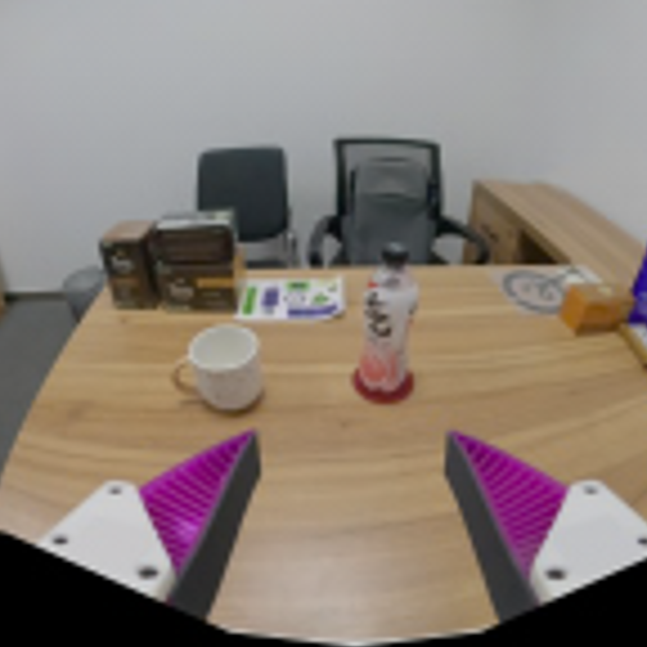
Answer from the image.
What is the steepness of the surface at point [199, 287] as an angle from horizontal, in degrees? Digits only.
88
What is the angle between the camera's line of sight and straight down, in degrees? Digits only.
53
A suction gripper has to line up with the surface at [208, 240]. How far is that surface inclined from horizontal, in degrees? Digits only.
89
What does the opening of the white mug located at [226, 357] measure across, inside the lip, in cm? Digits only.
8.1
